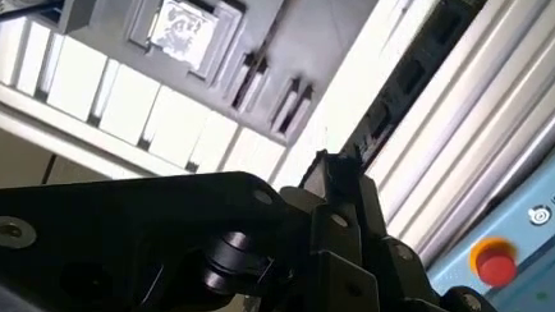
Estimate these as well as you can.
Relative to the camera, the square silver CPU chip seen at column 183, row 28 sits at a depth of 13 inches.
